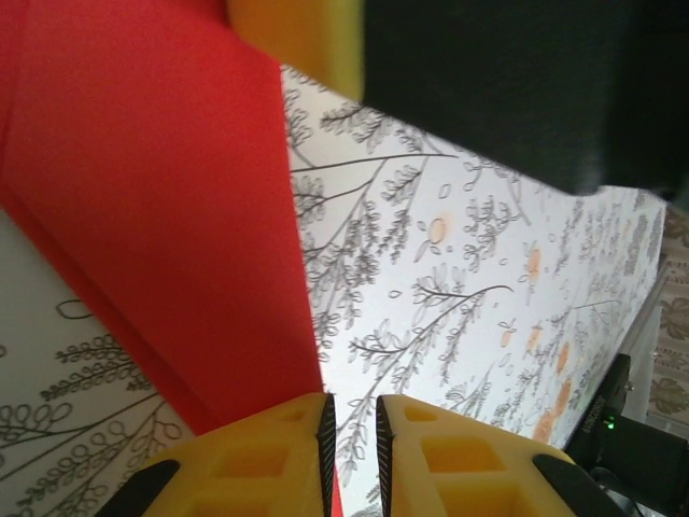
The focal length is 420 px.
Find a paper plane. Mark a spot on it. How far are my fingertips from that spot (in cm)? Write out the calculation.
Where the fingertips would meet: pixel (356, 412), depth ≈ 9.4 cm
Paper plane: pixel (163, 215), depth ≈ 7.6 cm
Forward = object depth - fingertip depth = 7.6 - 9.4 = -1.8 cm
Right of the fingertips ≈ -3.6 cm
Down from the fingertips ≈ -4.2 cm
Total distance = √(forward² + right² + down²) = √((-1.8)² + (-3.6)² + (-4.2)²) = 5.8 cm
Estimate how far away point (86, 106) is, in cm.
6.5
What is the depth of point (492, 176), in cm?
16.6
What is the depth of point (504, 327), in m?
0.200
